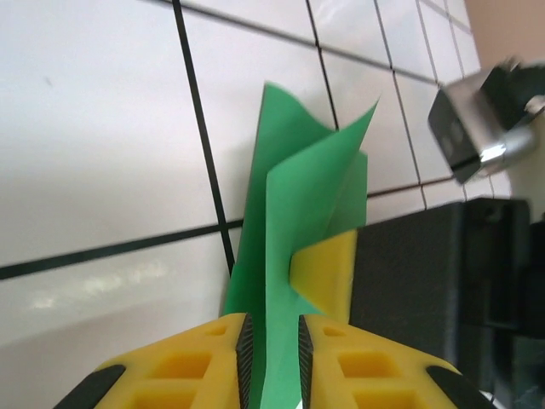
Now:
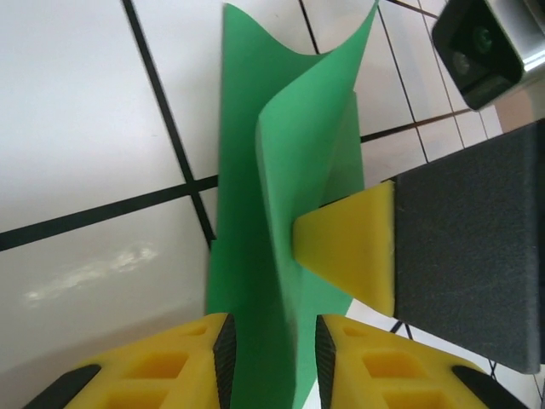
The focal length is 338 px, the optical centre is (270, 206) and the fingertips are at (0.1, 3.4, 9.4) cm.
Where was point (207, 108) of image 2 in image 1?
[242, 166]
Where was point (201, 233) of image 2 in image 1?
[225, 262]
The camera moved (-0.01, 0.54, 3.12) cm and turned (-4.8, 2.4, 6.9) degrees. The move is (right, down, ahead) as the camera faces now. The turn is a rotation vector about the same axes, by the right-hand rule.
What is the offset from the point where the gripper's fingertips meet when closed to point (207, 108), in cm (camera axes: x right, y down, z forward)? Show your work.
Same point in image 1: (242, 166)
Lens distortion: small
With the camera's turn undone = (242, 166) rotated by (4.8, -2.4, -6.9) degrees = (221, 141)
Shift in y = 141 - 108 = 33 px
Pixels from centre = 141 - 206 = -65 px
Depth = (focal length × move down - pixels from centre × move ahead) / shift = (338 × 0.54 - (-65) × 3.12) / 33 = (182.52 - (-202.8)) / 33 = 385.32 / 33 = 11.7 cm
Right of the camera = (x - centre x) × depth / focal length = (207 - 270) × 11.7 / 338 = -2.2 cm
Down from the camera = (y - centre y) × depth / focal length = (108 - 206) × 11.7 / 338 = -3.4 cm
Offset = (right, down, depth) - fingertips = (-2.2, -3.4, 11.7) - (0.1, 3.4, 9.4) = (-2.3, -6.8, 2.3) cm
Would the fingertips close on that exact spot? no
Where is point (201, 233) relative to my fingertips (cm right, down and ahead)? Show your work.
Same point in image 1: (225, 262)
Lens distortion: small
With the camera's turn undone = (225, 262) rotated by (4.8, -2.4, -6.9) degrees = (216, 239)
Shift in x = 216 - 201 = 15 px
Pixels from centre = 216 - 270 = -54 px
Depth = (focal length × move right - pixels from centre × move ahead) / shift = (338 × (-0.01) - (-54) × 3.12) / 15 = (-3.38 - (-168.48)) / 15 = 165.1 / 15 = 11.0 cm
Right of the camera = (x - centre x) × depth / focal length = (201 - 270) × 11.0 / 338 = -2.2 cm
Down from the camera = (y - centre y) × depth / focal length = (233 - 206) × 11.0 / 338 = 0.9 cm
Offset = (right, down, depth) - fingertips = (-2.2, 0.9, 11.0) - (0.1, 3.4, 9.4) = (-2.3, -2.5, 1.6) cm
Would the fingertips close on that exact spot? no
